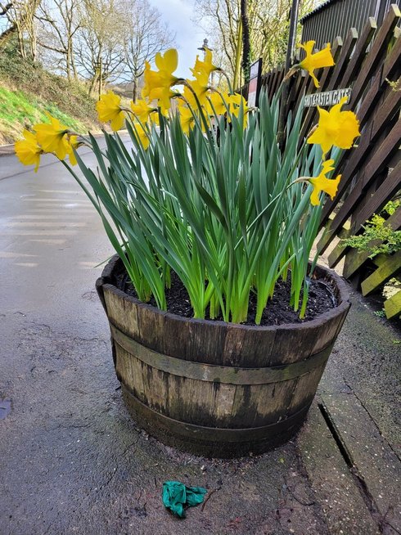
Operator: Looking at this photo, what's the depth of the crumpled green bag located at (181,496)?
Robot: ~1092 mm
Operator: I need to know: is the yellow daffodil flower located at (335,128) nearer the camera than the metal hoop band on barrel located at (218,370) is? Write 1 for yes and 0 for no.
Robot: 1
Operator: Going by depth from the camera, is the spot at pixel (72,420) the nearer one relative to the wooden barrel planter located at (217,372)? Write 1 for yes and 0 for no.
Robot: 0
Operator: Compute the depth of the spot at pixel (262,192) in camera coordinates.
Robot: ~1068 mm
Operator: I need to know if the spot at pixel (209,426) is closer than 2000 mm to the camera. Write 1 for yes and 0 for no.
Robot: 1
Operator: I'm wondering how far the metal hoop band on barrel located at (218,370) is from the wooden barrel planter located at (217,372).
Robot: ~6 mm
Operator: Depth estimate for the spot at pixel (173,379), please.
Robot: ~1105 mm
